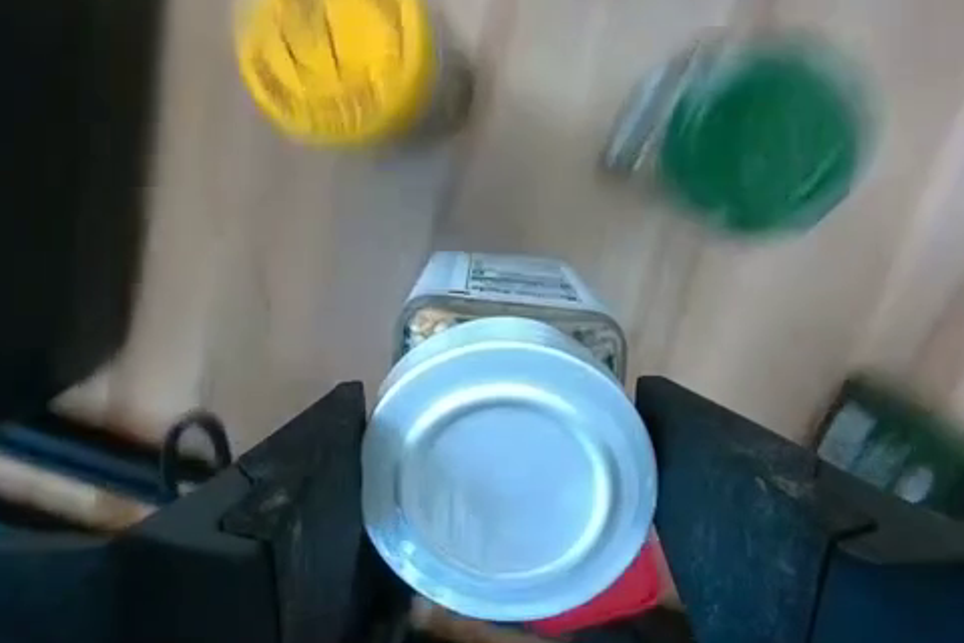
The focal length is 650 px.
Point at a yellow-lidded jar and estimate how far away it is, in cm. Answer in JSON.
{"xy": [358, 79], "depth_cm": 15.0}
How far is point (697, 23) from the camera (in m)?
0.236
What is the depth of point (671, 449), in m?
0.090
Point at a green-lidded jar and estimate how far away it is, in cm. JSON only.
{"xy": [746, 119], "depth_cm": 14.2}
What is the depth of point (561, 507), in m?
0.090
